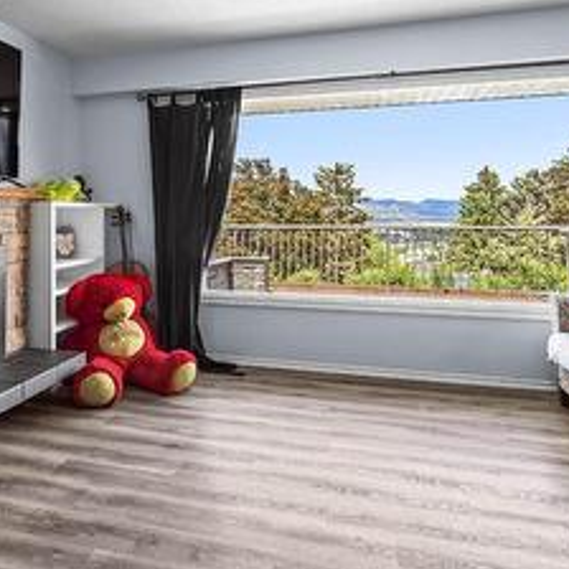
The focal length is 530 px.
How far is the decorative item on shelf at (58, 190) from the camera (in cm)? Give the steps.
Opposite edges: (35, 191), (86, 189)
Real size ≈ 33.4 cm
Size in the image = sqrt((86 - 35)^2 + (191 - 189)^2) = 51 px
Depth = focal length * real size / size in the image = 530 * 33.4 / 51 = 347.1 cm
